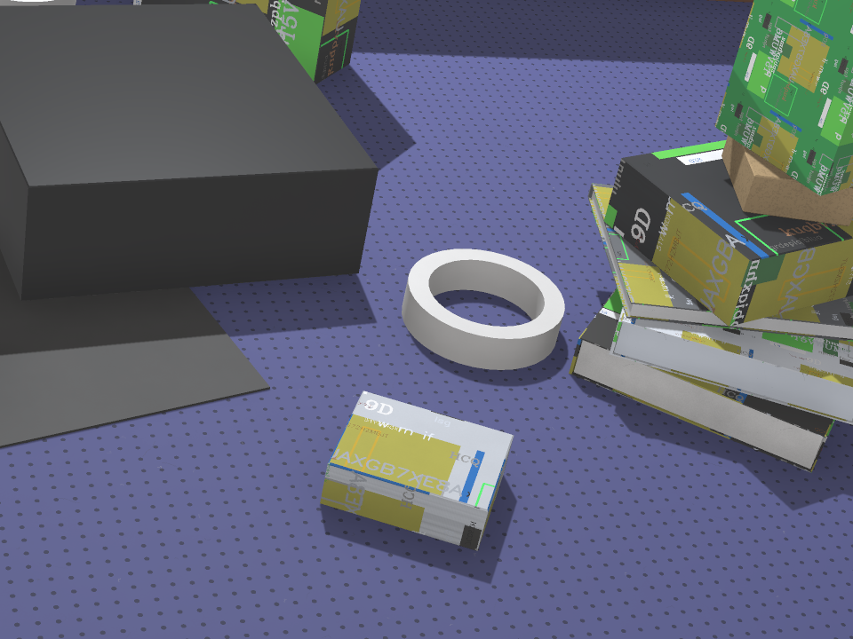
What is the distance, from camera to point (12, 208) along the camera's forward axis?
104.2 centimetres

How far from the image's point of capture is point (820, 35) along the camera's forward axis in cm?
101.6

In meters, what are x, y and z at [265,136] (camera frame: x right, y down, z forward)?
(-0.103, -0.117, 1.102)

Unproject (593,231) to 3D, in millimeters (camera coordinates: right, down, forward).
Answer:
(121, -64, 1248)

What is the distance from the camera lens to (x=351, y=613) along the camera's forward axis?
2.877 ft

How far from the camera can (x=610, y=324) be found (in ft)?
3.59

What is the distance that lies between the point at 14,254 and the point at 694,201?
16.43 inches

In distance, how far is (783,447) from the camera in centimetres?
105.3

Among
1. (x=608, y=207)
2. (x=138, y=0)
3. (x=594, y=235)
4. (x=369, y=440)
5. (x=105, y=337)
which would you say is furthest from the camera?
(x=138, y=0)

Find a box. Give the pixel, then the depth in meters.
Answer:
[417,469], 0.935 meters

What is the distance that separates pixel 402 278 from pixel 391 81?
0.29m

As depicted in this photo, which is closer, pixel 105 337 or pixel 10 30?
pixel 105 337

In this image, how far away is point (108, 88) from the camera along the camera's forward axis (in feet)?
3.67

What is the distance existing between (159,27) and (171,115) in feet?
0.42

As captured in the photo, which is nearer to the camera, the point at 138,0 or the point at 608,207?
the point at 608,207

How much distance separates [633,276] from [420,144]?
0.951ft

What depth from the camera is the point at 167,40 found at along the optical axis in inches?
46.85

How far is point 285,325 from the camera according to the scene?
3.537ft
